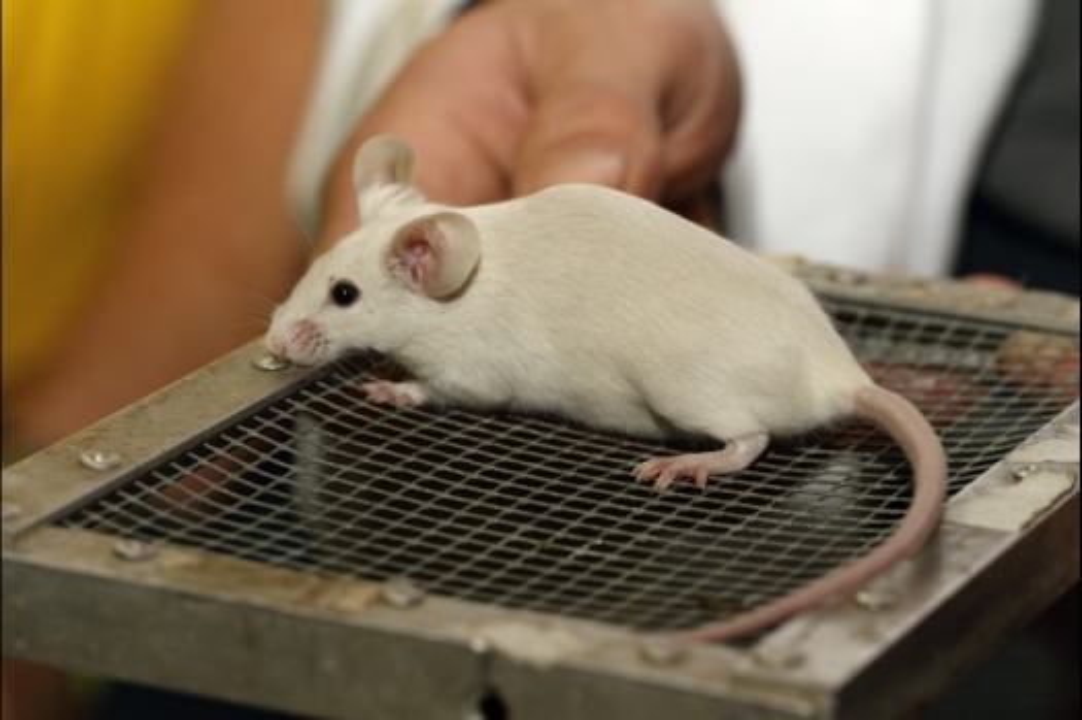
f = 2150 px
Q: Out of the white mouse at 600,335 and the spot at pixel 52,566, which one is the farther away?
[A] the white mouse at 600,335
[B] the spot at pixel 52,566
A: A
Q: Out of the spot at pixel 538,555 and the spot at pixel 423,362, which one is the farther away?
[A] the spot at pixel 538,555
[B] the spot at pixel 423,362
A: B
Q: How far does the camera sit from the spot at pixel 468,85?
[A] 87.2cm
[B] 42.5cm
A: B
